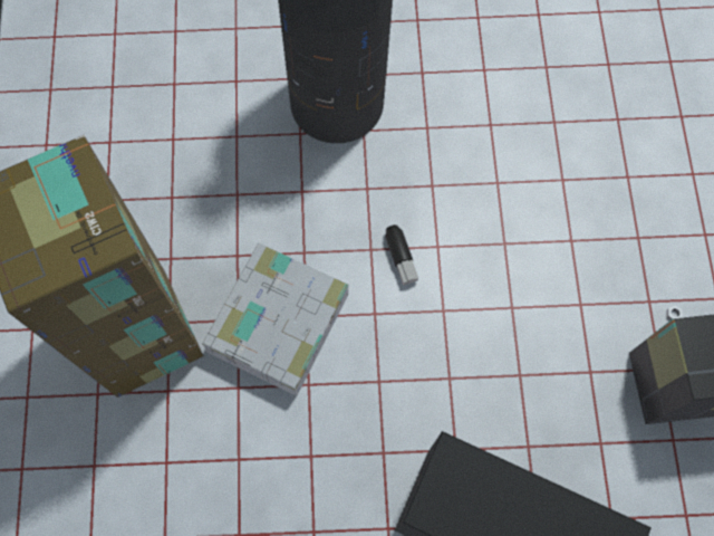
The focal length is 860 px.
the plug at (401, 254) vs the box at (499, 499), which is further away Answer: the plug
Distance from the surface at (421, 252) to the plug at (401, 254) (cm)? Answer: around 2.3 cm
What is the distance between the camera and the surface at (664, 394) (cm)? Answer: around 57.3 cm
what is distance between the box at (499, 499) and the surface at (636, 0)
[cm] Answer: around 45.1 cm
